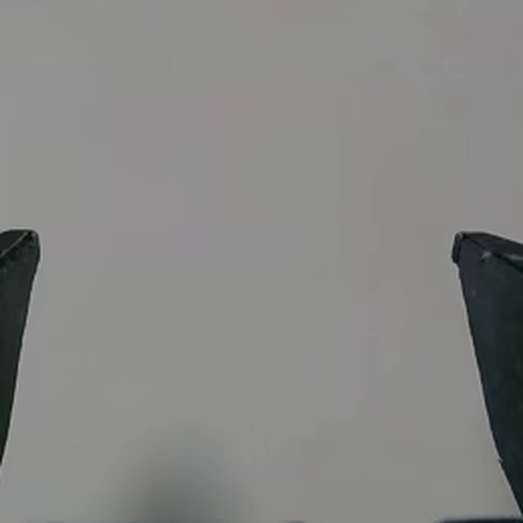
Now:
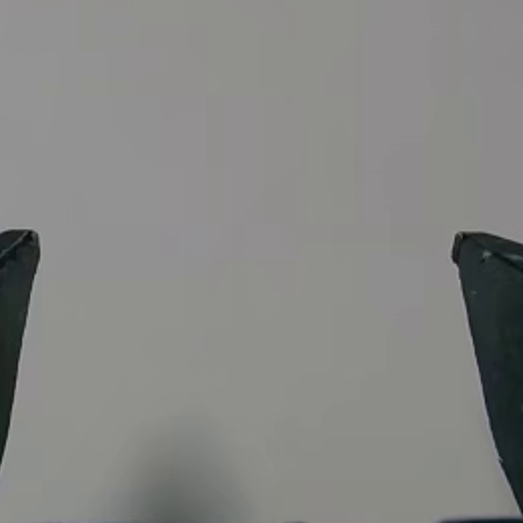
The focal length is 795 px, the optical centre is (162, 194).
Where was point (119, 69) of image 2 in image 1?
[109, 97]
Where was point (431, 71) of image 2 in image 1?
[423, 110]
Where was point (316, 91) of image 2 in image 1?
[306, 127]
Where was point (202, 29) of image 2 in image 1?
[194, 57]
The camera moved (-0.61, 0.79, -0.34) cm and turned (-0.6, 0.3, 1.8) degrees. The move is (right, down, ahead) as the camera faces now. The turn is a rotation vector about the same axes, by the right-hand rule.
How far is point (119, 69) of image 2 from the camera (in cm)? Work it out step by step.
Same point in image 1: (109, 97)
Lens distortion: small
Corrected for the turn = (109, 97) rotated by (0.6, -0.3, -1.8) degrees = (102, 90)
Disparity in y = 90 - 69 = 21 px
Pixels from centre = 90 - 194 = -104 px
Depth = (focal length × move down - pixels from centre × move ahead) / disparity = (795 × 0.79 - (-104) × (-0.34)) / 21 = (628.05 - 35.36) / 21 = 592.69 / 21 = 28.2 cm
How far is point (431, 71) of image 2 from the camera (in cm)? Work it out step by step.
Same point in image 1: (423, 110)
Lens distortion: small
Corrected for the turn = (423, 110) rotated by (0.6, -0.3, -1.8) degrees = (416, 94)
Disparity in y = 94 - 71 = 23 px
Pixels from centre = 94 - 194 = -100 px
Depth = (focal length × move down - pixels from centre × move ahead) / disparity = (795 × 0.79 - (-100) × (-0.34)) / 23 = (628.05 - 34) / 23 = 594.05 / 23 = 25.8 cm
